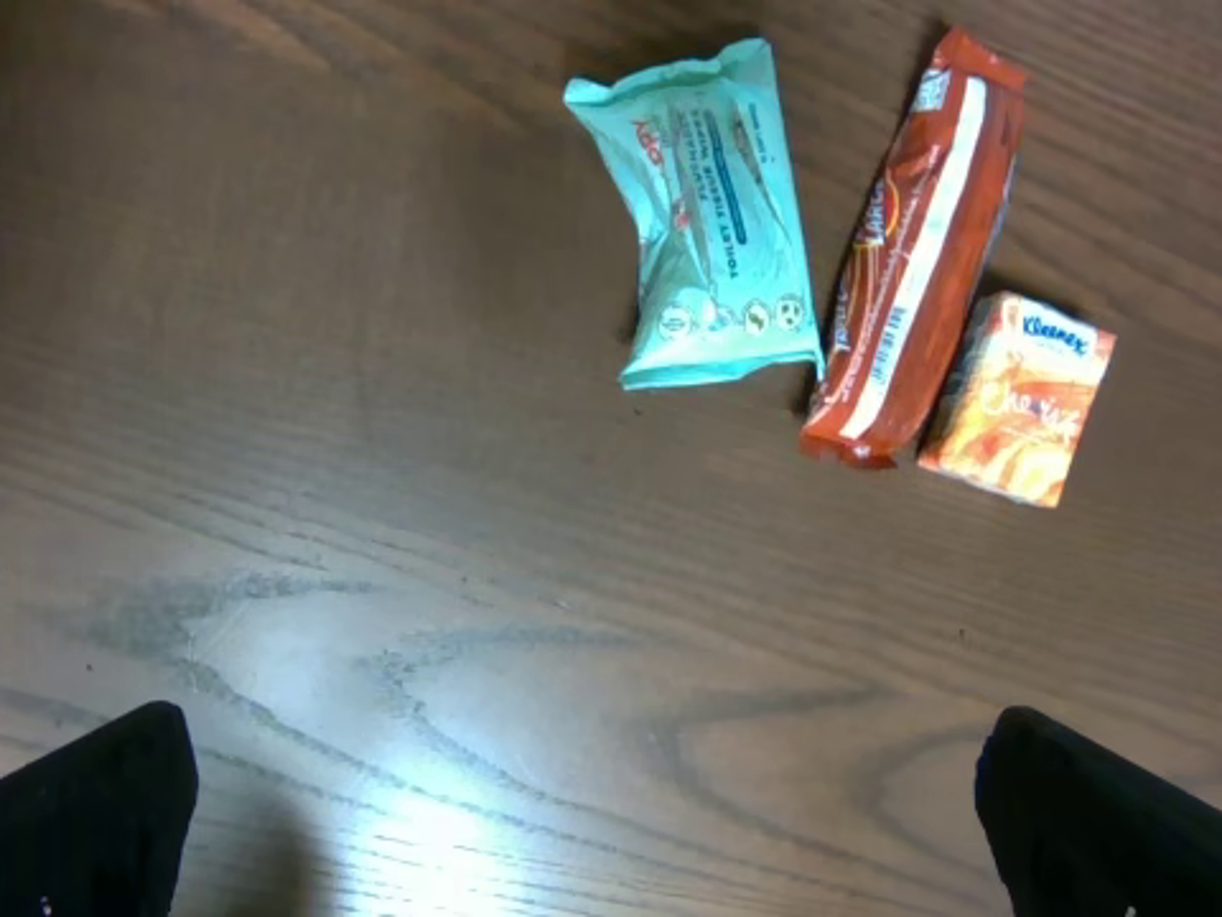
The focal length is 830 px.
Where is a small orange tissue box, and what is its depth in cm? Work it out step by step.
Position in the image: (1024, 396)
Opposite edges: (984, 487), (1050, 305)
Span in pixels = √((1050 − 984)² + (487 − 305)²) = 194 px
Physical span ≈ 7.5 cm
Distance from the camera = focal length × physical span ÷ span in pixels = 830 × 7.5 ÷ 194 = 32.1 cm
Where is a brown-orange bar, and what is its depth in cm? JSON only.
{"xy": [912, 255], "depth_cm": 31.1}
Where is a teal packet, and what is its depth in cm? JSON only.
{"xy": [701, 217], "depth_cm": 28.6}
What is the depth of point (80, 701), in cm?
30.9
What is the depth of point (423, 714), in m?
0.33
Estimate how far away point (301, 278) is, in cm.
30.7
